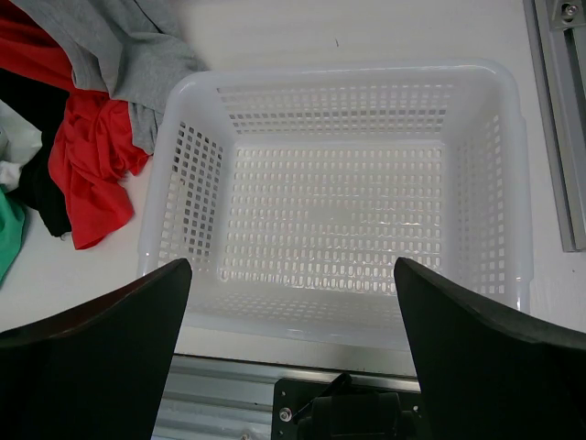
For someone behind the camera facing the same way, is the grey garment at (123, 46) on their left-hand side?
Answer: yes
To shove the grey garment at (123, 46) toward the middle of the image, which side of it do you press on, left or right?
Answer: left
